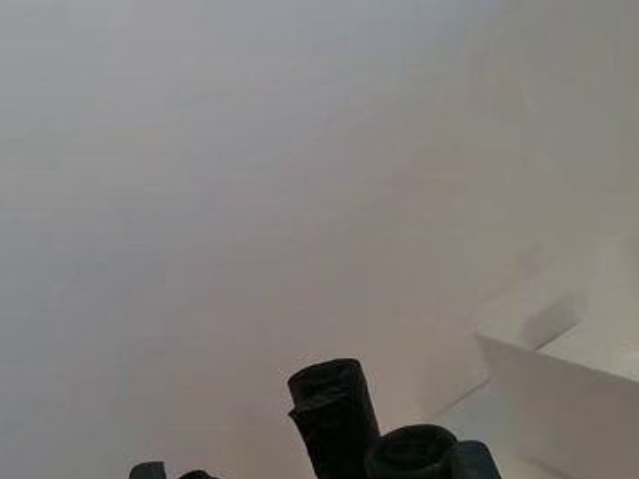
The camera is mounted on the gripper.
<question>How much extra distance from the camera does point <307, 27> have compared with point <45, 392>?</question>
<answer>about 8.0 centimetres</answer>
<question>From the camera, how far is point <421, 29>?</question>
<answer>about 59.9 centimetres</answer>
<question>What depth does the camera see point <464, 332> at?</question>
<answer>about 65.4 centimetres</answer>
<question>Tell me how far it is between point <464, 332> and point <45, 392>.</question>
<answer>about 37.2 centimetres</answer>
